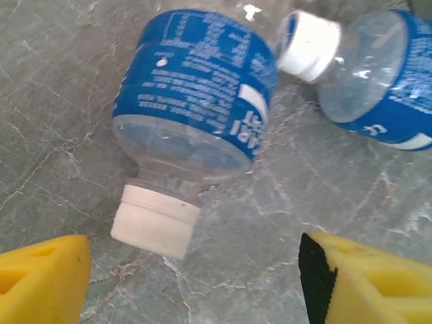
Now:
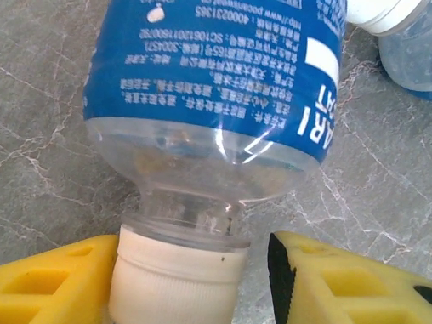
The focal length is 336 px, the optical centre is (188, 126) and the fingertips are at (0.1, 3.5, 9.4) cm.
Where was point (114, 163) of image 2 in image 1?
[127, 145]
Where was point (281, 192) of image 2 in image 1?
[226, 174]
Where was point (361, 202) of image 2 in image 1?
[302, 202]
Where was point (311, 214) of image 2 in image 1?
[263, 208]
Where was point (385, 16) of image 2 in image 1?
[310, 70]
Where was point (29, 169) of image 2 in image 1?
[67, 160]
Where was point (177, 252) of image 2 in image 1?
[156, 196]
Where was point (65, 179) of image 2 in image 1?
[90, 168]
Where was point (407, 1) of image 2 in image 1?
[322, 61]
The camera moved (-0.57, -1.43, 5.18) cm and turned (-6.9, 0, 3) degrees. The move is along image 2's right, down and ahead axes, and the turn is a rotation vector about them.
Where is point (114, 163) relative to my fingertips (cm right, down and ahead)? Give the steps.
Same point in image 1: (127, 145)
Lens distortion: small
With the camera's turn undone = (127, 145) rotated by (6.9, 0, -3) degrees = (127, 108)
Parallax in y = 108 - 163 = -55 px
Pixels from centre = 108 - 126 = -18 px
Depth = (focal length * move down - pixels from centre * move ahead) / parallax = (336 * (-1.43) - (-18) * 5.18) / (-55) = (-480.48 - (-93.24)) / (-55) = -387.24 / (-55) = 7.0 cm
Right of the camera = (x - centre x) * depth / focal length = (114 - 188) * 7.0 / 336 = -1.5 cm
Down from the camera = (y - centre y) * depth / focal length = (163 - 126) * 7.0 / 336 = 0.8 cm
From the fingertips = (right, down, depth) - fingertips = (-1.5, 0.8, 7.0) - (0.1, 3.5, 9.4) = (-1.6, -2.7, -2.4) cm
If I closed now, would that point be between the fingertips? no
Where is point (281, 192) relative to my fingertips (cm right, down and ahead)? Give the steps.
Same point in image 1: (226, 174)
Lens distortion: small
With the camera's turn undone = (226, 174) rotated by (6.9, 0, -3) degrees = (227, 131)
Parallax in y = 131 - 192 = -61 px
Pixels from centre = 131 - 126 = 5 px
Depth = (focal length * move down - pixels from centre * move ahead) / parallax = (336 * (-1.43) - 5 * 5.18) / (-61) = (-480.48 - 25.9) / (-61) = -506.38 / (-61) = 8.3 cm
Right of the camera = (x - centre x) * depth / focal length = (281 - 188) * 8.3 / 336 = 2.3 cm
Down from the camera = (y - centre y) * depth / focal length = (192 - 126) * 8.3 / 336 = 1.6 cm
From the fingertips = (right, down, depth) - fingertips = (2.3, 1.6, 8.3) - (0.1, 3.5, 9.4) = (2.2, -1.9, -1.1) cm
If I closed now, would that point be between the fingertips? no
